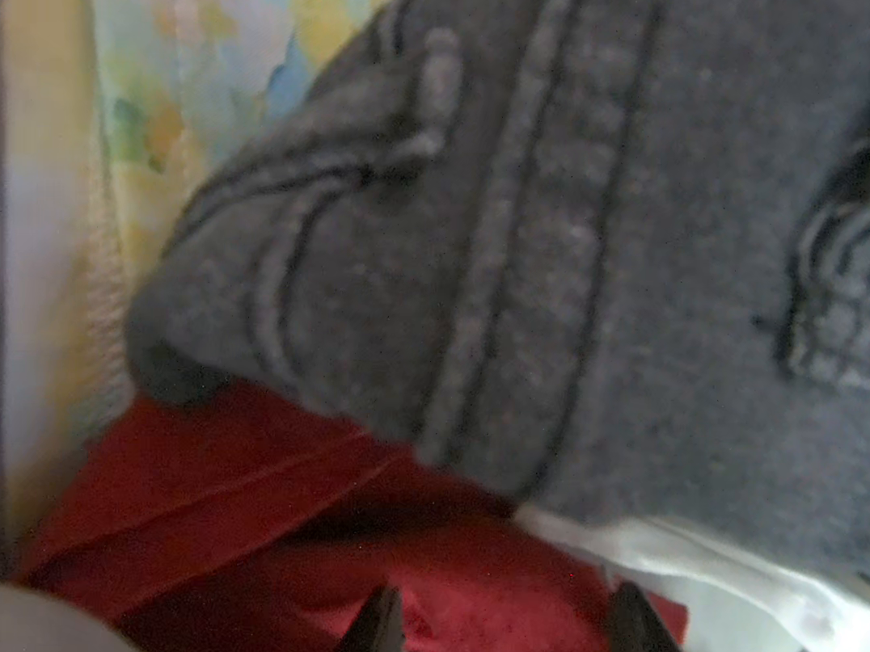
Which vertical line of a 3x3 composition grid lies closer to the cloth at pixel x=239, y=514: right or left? left
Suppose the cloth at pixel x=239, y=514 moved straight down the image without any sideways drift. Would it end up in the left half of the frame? yes
